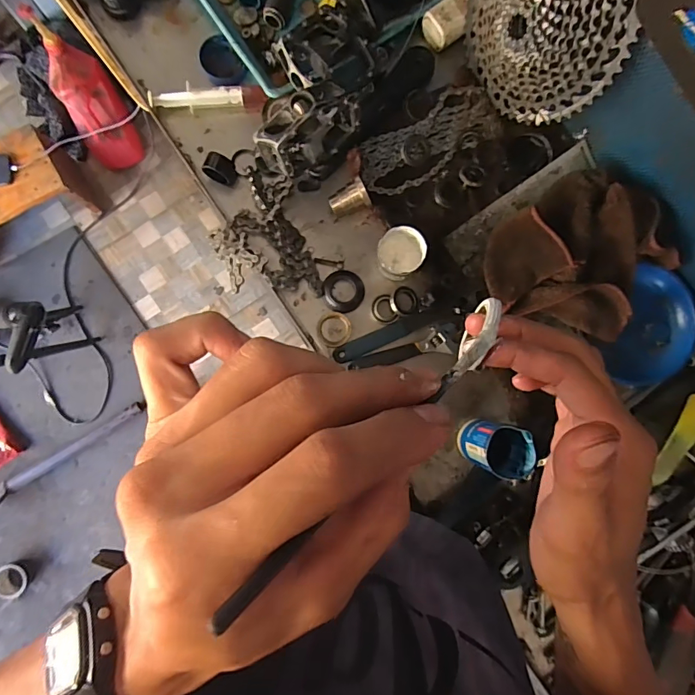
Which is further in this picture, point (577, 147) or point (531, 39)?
point (577, 147)

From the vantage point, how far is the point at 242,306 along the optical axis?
4.597ft

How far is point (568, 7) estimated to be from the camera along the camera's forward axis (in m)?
0.410

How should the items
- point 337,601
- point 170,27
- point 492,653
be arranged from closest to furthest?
point 337,601, point 492,653, point 170,27

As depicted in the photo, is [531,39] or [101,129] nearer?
[531,39]

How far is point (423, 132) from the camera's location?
1.752 feet

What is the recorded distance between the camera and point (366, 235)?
529 millimetres

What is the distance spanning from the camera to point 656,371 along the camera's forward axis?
1.764ft

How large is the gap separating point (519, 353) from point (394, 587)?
8.36 inches

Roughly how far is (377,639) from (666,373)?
0.476 meters

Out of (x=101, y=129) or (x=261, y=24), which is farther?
(x=101, y=129)

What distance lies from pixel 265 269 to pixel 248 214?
2.80 inches

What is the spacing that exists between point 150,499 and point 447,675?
226 mm

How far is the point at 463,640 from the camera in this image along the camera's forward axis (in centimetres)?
29.4

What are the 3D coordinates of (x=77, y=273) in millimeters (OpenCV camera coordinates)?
(-851, -233, 1362)

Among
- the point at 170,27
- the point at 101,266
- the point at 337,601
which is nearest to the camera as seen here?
the point at 337,601

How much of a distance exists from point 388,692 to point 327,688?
0.108ft

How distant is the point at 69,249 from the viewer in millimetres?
1388

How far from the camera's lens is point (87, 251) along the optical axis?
1366mm

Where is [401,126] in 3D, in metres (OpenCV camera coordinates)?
(0.066, -0.272, 0.534)

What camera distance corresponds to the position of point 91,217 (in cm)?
135.8

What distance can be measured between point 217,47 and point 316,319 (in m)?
0.348

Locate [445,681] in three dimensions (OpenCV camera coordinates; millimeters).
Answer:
(55, 188, 248)
